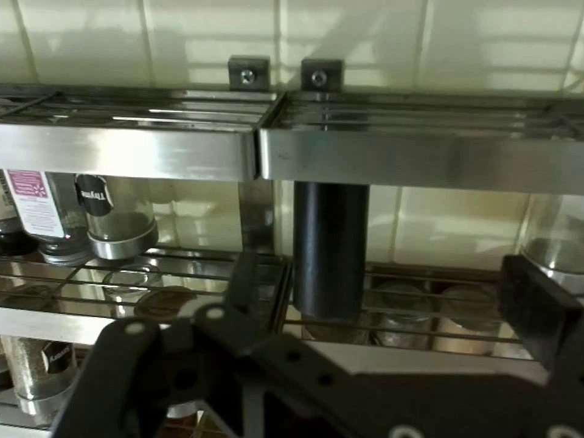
[request] Say the depth of the thyme jar at x=118, y=213. Measure in inches.
[reply] roughly 11.2 in
[request] Work out how far point x=447, y=238 is from the thyme jar at x=118, y=213. Measure in inches.
[reply] roughly 8.7 in
[request] Could you estimate how far point x=307, y=378 is from the camera (inches)?
[reply] roughly 3.3 in
[request] The labelled bottle at x=42, y=207 — depth (inches)?
[reply] roughly 11.2 in
[request] Say which is nearer to the lens: point x=288, y=288 or point x=510, y=389.
[reply] point x=510, y=389
[request] How far is the labelled bottle at x=42, y=207 to point x=294, y=83 (inches)?
[reply] roughly 7.0 in
